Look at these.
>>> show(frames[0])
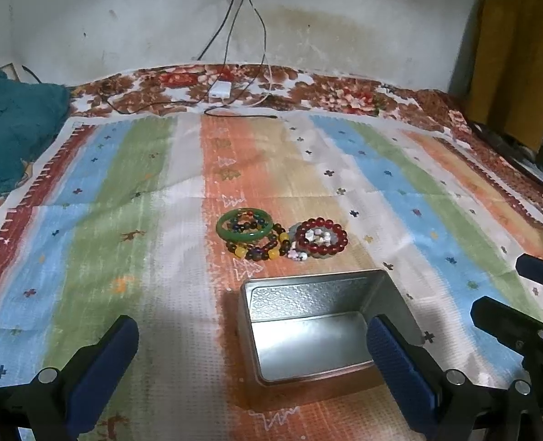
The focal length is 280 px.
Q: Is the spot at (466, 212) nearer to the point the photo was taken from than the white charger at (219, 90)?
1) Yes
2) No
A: 1
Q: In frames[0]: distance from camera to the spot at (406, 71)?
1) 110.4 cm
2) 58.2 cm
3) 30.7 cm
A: 1
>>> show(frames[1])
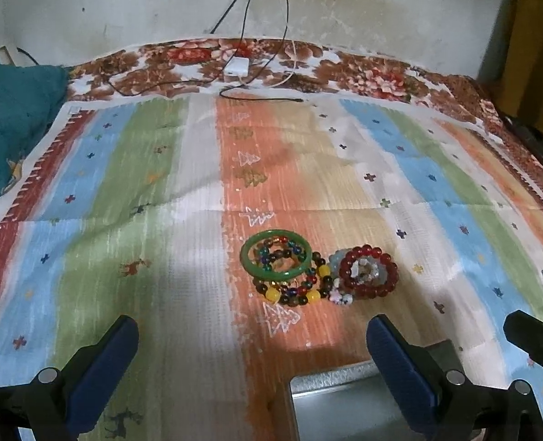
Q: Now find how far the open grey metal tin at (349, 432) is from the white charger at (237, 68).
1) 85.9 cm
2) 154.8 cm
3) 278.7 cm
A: 1
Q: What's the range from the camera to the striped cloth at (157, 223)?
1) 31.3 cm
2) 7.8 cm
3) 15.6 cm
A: 1
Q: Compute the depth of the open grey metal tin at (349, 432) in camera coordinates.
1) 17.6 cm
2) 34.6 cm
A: 1
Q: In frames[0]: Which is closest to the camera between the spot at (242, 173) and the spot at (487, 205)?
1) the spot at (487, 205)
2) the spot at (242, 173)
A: 2
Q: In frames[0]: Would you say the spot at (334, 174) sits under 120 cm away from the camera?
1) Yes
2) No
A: 1
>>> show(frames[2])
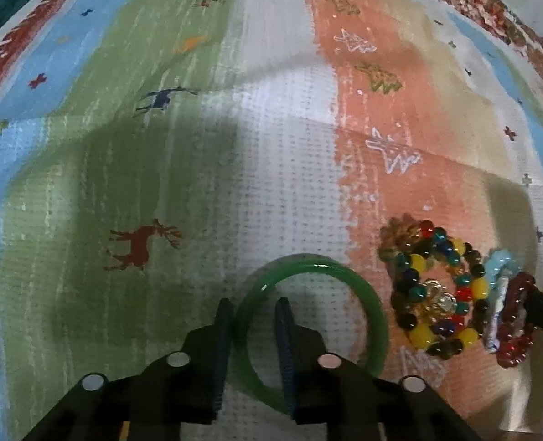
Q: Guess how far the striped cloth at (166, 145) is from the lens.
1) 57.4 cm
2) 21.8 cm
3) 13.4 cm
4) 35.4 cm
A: 3
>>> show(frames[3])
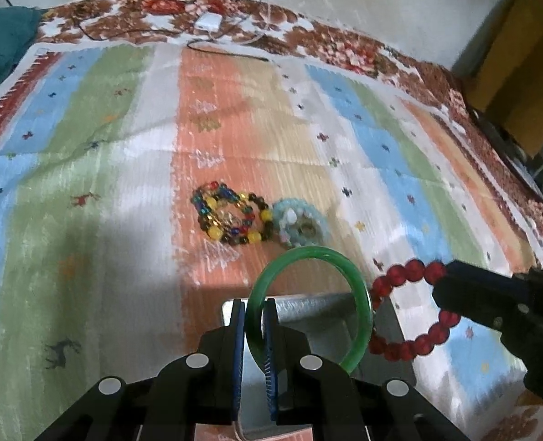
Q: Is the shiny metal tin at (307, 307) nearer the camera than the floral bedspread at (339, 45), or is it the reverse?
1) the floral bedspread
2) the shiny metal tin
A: 2
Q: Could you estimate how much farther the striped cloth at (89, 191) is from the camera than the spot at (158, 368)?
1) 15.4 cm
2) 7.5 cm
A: 2
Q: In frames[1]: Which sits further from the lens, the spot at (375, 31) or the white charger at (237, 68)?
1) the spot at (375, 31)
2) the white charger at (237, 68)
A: 1
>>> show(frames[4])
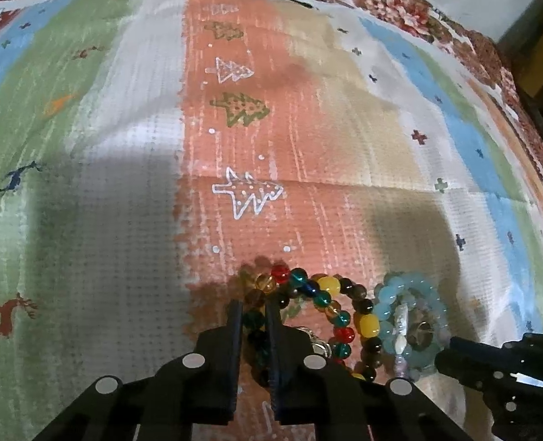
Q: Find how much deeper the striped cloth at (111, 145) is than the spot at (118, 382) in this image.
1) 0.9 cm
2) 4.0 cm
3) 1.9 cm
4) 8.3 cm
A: 4
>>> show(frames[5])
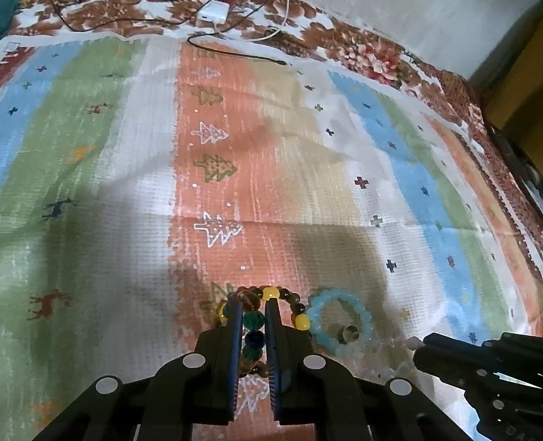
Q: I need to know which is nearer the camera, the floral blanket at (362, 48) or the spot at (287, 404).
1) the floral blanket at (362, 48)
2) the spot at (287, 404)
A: 2
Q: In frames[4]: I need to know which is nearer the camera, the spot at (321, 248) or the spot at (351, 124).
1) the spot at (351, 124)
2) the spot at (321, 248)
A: 2
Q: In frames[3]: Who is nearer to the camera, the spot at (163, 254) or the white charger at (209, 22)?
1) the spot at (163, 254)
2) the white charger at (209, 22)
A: 1
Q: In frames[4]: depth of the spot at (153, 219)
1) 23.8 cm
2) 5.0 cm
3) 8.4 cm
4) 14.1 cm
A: 4
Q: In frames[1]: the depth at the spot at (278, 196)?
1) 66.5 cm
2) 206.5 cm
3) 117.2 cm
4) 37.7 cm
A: 4
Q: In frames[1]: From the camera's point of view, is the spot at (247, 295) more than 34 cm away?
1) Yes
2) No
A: 2
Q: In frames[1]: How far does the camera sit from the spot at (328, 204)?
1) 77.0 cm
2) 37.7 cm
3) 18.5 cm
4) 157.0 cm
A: 2
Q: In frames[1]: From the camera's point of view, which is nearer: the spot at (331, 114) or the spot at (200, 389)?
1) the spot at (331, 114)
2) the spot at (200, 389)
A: 2
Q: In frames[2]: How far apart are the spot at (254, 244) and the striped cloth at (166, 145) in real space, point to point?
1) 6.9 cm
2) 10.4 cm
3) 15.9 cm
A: 1
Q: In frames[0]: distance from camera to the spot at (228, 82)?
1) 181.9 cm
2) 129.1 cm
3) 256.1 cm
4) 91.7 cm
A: 4
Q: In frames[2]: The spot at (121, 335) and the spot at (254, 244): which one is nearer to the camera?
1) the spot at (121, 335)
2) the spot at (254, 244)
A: 1
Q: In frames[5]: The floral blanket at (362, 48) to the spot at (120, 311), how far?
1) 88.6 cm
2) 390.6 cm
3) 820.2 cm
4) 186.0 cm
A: 1
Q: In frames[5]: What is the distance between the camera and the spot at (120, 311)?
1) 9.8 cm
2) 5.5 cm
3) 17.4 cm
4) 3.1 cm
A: 3
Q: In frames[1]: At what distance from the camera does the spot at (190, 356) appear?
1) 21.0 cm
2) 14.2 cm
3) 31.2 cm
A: 1
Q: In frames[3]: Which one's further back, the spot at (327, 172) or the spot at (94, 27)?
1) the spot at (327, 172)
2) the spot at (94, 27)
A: 2
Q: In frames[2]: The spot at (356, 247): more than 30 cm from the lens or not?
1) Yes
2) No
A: 2
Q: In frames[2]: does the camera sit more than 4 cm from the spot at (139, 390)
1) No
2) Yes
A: 2
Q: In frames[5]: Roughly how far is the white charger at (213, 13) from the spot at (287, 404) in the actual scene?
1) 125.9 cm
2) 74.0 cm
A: 2
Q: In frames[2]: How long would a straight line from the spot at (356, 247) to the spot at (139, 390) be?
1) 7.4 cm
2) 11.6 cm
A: 2
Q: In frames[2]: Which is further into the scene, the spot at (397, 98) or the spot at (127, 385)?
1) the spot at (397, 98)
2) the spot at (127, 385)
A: 1
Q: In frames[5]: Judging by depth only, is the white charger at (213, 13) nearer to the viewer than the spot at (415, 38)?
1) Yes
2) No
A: 1
